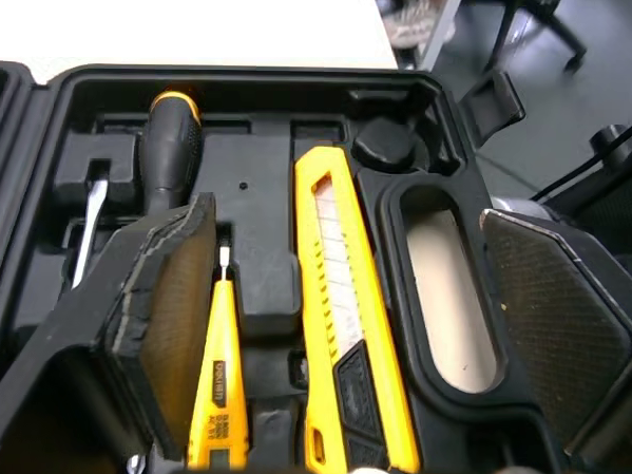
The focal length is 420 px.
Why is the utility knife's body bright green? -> The utility knife's body isn't green; it is yellow and black.
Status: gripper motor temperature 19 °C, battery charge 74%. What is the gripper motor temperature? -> The gripper motor temperature is 19 °C.
The yellow utility knife at (x=340, y=305) and point (x=621, y=365): distance? Roughly is fine. -> 10 cm
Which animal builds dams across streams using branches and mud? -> The beaver
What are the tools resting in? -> A black plastic tool case
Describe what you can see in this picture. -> A gripper's dark jaws reach over an open tool case with hand tools in molded slots, beside a white surface and a grey floor.
